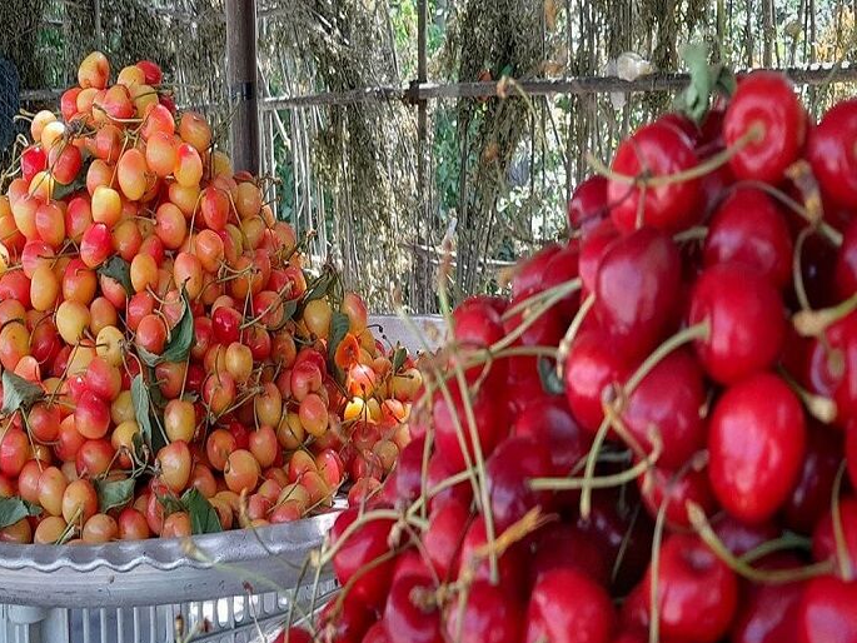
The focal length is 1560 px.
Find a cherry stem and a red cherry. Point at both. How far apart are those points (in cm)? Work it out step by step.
Cherry stem: at (624, 398), depth ≈ 25.1 cm
Red cherry: at (756, 447), depth ≈ 24.8 cm
Gap across the image ≈ 2.2 cm
Depth gap = 25.1 − 24.8 = 0.3 cm
Distance = √(gap across the image² + depth gap²) = √(2.2² + 0.3²) = 2.2 cm
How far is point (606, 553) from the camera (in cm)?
26.5
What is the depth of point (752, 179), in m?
0.265
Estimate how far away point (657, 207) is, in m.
0.267
